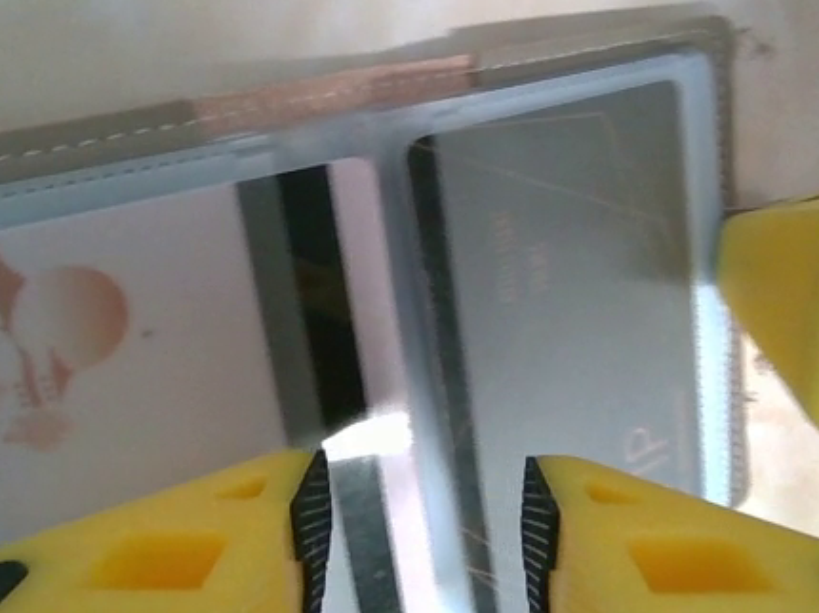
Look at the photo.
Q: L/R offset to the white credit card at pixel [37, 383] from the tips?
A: Roughly 0.046 metres left.
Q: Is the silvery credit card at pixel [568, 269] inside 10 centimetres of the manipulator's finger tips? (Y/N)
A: Y.
